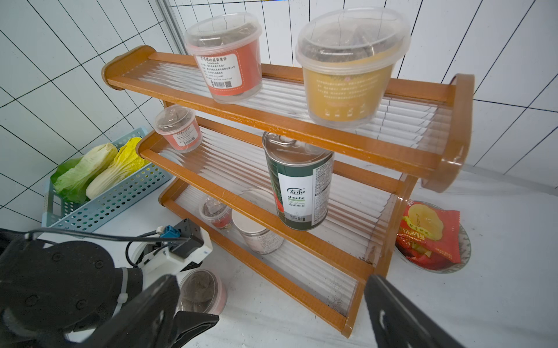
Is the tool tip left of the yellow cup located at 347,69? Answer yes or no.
Yes.
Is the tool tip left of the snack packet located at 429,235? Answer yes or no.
Yes.
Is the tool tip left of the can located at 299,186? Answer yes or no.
Yes.
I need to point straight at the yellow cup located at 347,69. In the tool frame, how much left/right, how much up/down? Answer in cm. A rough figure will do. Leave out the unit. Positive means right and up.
5, 9
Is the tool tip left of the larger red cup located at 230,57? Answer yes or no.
No.
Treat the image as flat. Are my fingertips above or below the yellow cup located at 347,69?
Below.
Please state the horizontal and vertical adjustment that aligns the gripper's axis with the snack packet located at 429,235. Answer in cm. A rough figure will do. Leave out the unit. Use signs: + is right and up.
26, -14
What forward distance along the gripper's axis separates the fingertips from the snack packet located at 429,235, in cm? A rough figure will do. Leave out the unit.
19
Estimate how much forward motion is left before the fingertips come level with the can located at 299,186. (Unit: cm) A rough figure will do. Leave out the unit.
11
